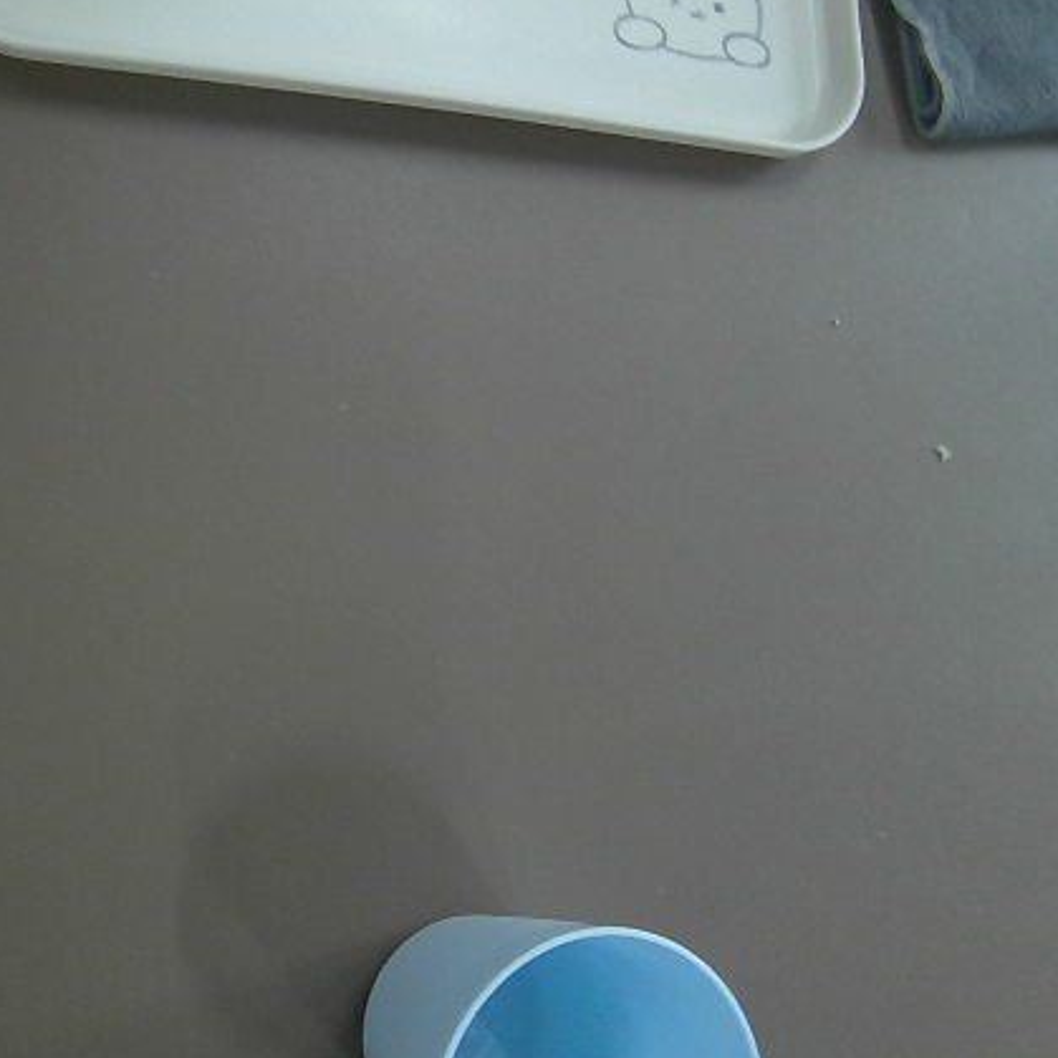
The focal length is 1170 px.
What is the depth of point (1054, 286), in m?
0.428
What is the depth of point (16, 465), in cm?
30.2
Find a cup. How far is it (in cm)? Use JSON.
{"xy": [619, 1049], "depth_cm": 29.0}
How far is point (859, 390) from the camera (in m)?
0.393
